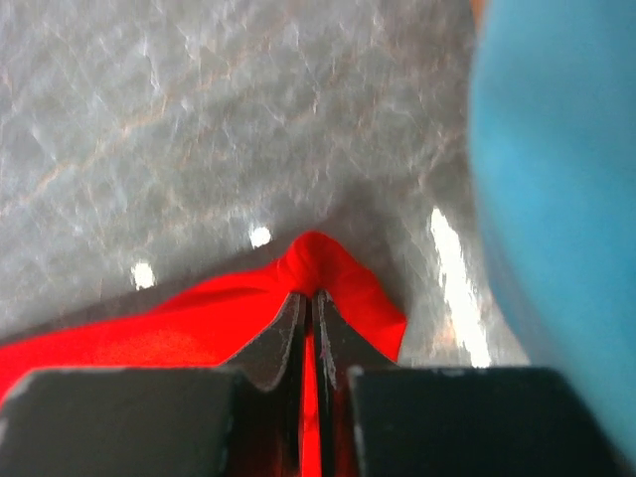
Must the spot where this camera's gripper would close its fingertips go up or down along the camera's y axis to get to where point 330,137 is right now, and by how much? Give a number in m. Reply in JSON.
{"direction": "up", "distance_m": 0.067}

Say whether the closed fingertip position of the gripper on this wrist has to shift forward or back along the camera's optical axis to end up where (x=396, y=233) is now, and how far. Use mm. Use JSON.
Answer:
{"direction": "forward", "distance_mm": 33}

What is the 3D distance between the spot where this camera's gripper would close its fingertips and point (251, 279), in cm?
6.0

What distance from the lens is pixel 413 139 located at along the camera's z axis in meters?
0.171

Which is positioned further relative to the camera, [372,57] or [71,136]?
[71,136]

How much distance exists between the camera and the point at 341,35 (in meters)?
0.167

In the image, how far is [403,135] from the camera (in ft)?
0.562

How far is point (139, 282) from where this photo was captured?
215mm

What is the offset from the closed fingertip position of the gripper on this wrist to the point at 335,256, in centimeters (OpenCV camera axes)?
(1.1, -1.2, 4.0)

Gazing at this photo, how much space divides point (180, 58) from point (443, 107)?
0.406ft

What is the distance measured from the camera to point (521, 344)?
0.187 meters

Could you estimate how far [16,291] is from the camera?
234 mm

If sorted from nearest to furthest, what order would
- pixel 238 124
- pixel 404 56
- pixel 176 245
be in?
pixel 404 56, pixel 238 124, pixel 176 245

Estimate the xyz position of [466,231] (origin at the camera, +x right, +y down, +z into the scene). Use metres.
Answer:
(0.068, -0.004, 0.175)

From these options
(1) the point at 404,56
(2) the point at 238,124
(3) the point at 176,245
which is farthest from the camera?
(3) the point at 176,245

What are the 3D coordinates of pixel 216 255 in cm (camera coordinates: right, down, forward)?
(-5.2, 0.8, 20.3)

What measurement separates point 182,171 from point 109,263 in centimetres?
7.1

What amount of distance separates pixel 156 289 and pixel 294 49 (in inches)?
5.66

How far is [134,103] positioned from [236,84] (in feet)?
0.179

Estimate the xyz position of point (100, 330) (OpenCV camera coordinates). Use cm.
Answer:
(-12.7, 5.3, 22.6)

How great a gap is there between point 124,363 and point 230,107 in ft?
0.518

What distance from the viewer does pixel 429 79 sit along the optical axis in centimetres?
16.4

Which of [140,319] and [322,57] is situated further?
[140,319]

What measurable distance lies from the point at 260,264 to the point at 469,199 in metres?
0.105

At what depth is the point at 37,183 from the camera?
0.701 ft

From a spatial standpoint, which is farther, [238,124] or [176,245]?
[176,245]

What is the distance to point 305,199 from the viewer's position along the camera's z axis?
0.612 feet
